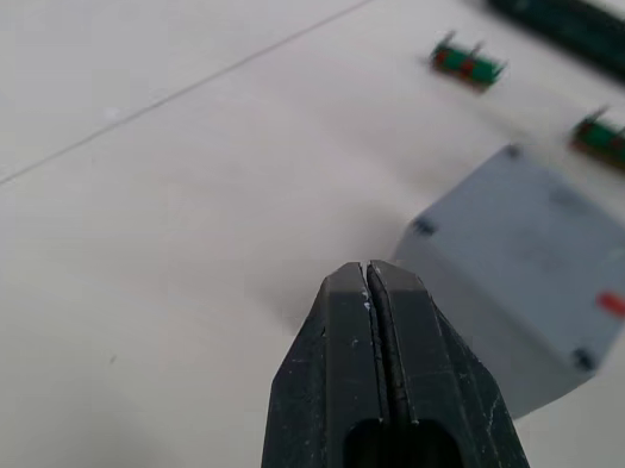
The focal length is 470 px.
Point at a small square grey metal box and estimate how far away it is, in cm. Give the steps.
Location: (536, 275)
Opposite edges: (469, 177), (604, 357)
Apparent size = sqrt((604 - 469)**2 + (357 - 177)**2) = 225 px
Real size ~ 7.5 cm
Depth = focal length * real size / apparent size = 470 * 7.5 / 225 = 15.7 cm
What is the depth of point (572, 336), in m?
0.14
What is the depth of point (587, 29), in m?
0.37
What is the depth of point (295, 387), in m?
0.06
